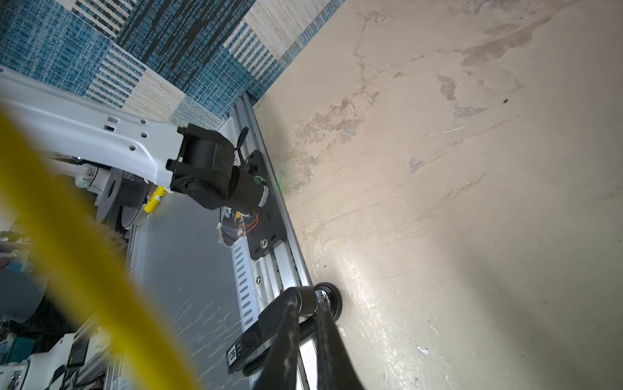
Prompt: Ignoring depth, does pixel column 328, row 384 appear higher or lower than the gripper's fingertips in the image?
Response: Lower.

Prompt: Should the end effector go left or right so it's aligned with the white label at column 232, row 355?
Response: Left.

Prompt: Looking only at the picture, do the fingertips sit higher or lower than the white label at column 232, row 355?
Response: Higher.

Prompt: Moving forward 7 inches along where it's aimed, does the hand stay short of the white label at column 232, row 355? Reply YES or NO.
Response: NO.

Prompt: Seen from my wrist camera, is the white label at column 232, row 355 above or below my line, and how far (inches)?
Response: Down: 7.3 inches.

